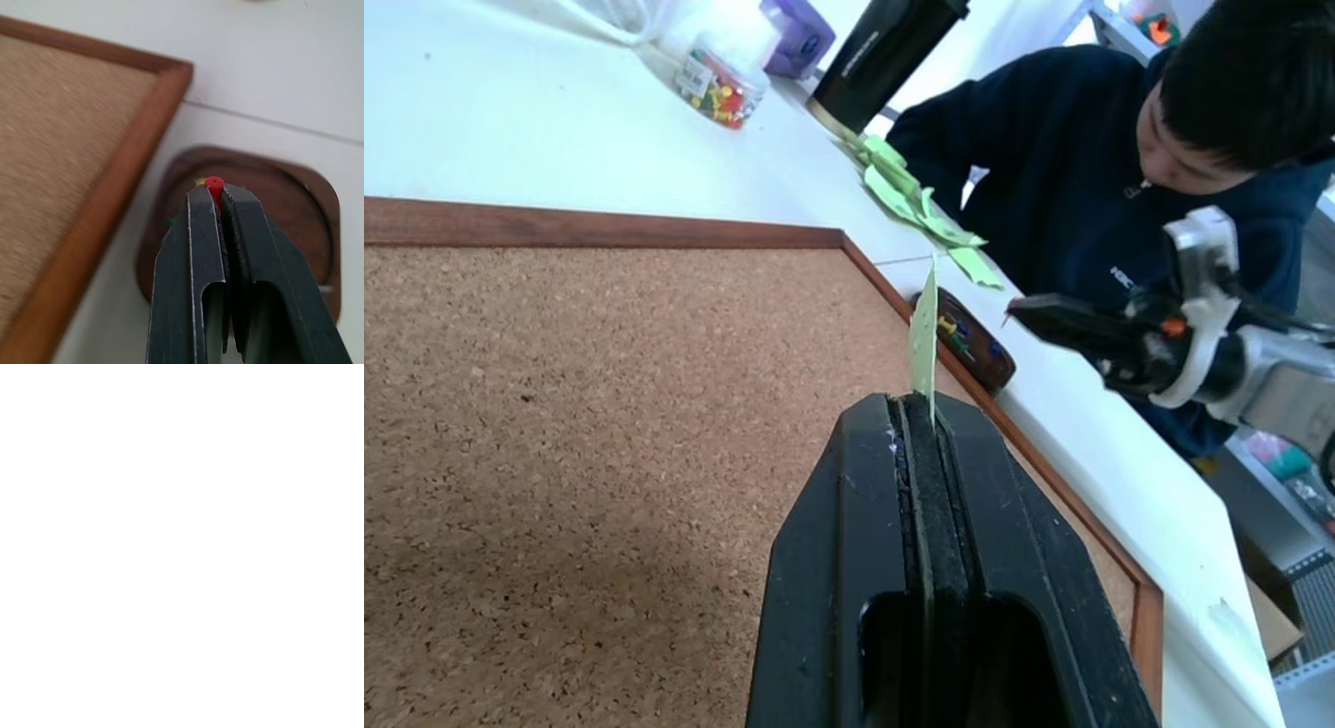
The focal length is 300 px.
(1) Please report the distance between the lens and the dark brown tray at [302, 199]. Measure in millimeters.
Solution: 159
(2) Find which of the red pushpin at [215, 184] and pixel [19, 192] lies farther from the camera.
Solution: pixel [19, 192]
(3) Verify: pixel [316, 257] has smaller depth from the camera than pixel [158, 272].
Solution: No.
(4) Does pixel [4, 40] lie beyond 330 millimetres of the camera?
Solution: No.
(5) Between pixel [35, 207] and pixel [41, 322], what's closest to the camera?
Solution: pixel [41, 322]
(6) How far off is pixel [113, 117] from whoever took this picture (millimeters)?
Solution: 183
